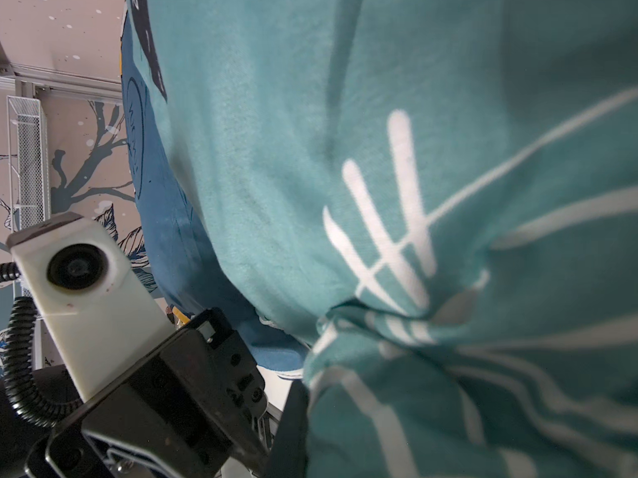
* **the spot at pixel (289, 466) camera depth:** 2.4 in.
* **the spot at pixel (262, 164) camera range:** 3.4 in.
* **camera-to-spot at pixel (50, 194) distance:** 26.2 in.
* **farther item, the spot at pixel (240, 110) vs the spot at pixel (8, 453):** The spot at pixel (8, 453).
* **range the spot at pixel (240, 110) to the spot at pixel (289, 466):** 3.5 in.
